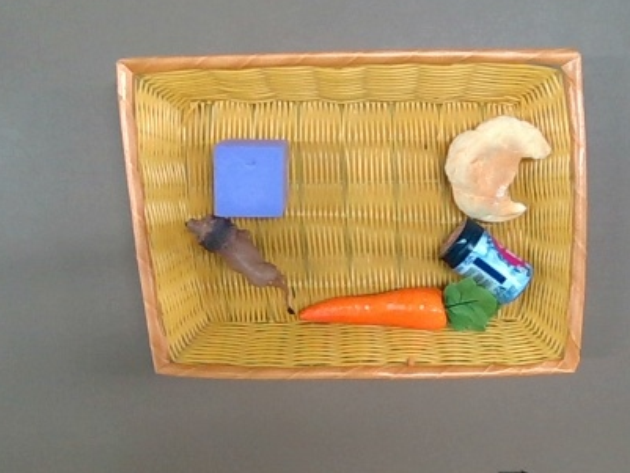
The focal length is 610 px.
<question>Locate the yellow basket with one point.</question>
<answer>(343,65)</answer>
